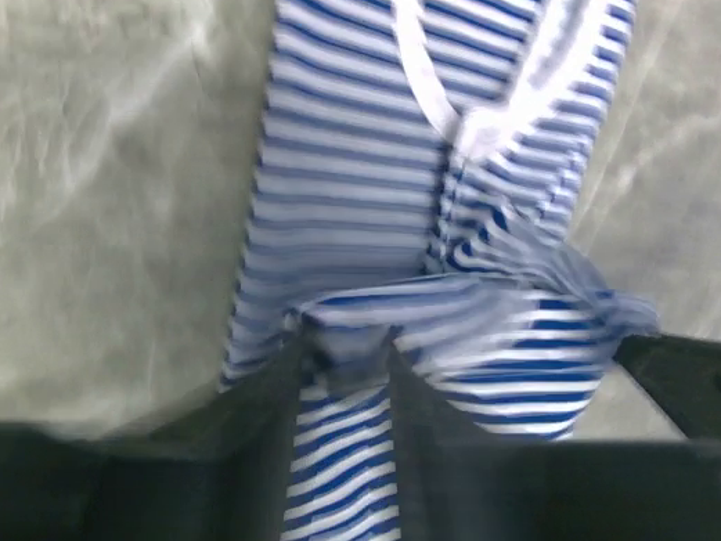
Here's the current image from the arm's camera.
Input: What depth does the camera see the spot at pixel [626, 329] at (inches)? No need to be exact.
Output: ~9 in
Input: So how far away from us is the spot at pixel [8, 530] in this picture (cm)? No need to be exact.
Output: ~4 cm
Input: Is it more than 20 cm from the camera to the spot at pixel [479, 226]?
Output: yes
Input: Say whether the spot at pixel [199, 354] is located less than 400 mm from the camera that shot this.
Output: yes
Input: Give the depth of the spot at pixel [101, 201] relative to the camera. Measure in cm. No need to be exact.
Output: ~18 cm
